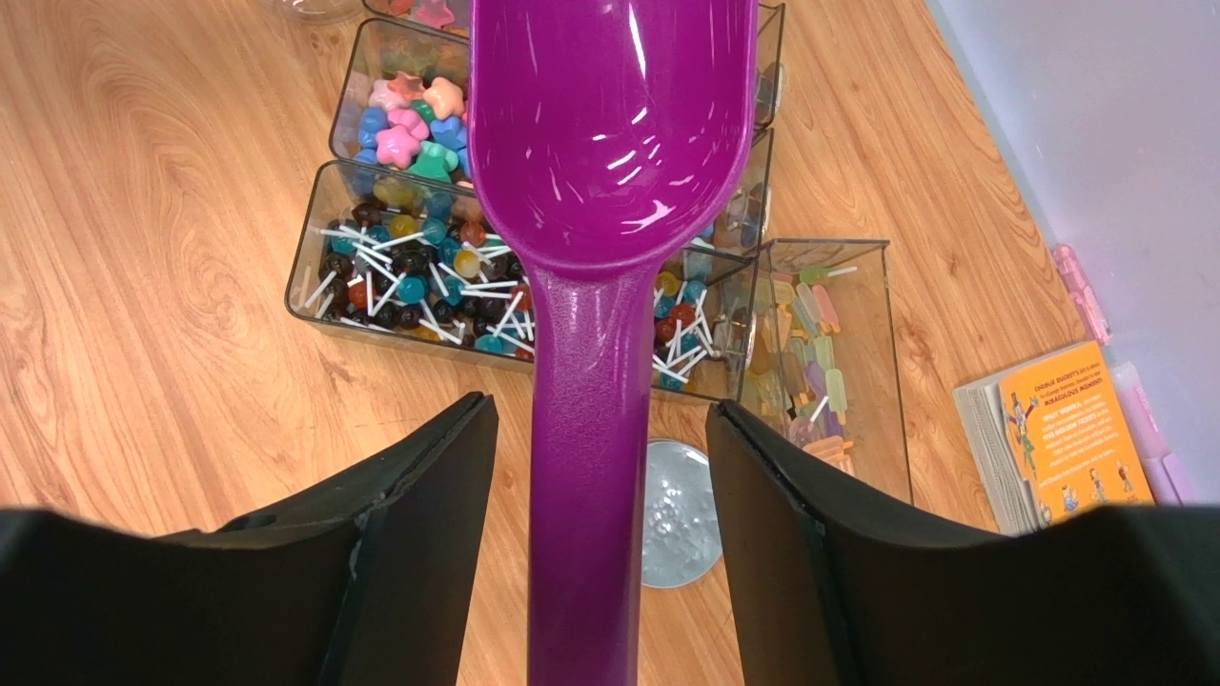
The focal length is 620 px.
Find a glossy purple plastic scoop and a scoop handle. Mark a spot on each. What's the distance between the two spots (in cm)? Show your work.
Glossy purple plastic scoop: at (612, 79), depth ≈ 12.2 cm
Scoop handle: at (595, 341), depth ≈ 11.4 cm
Difference across the image ≈ 5.2 cm
Depth difference = 12.2 - 11.4 = 0.8 cm
Distance = sqrt(difference across the image^2 + depth difference^2) = sqrt(5.2^2 + 0.8^2) = 5.3 cm
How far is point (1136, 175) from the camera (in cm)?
42.9
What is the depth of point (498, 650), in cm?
33.7
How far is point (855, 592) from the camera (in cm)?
6.1
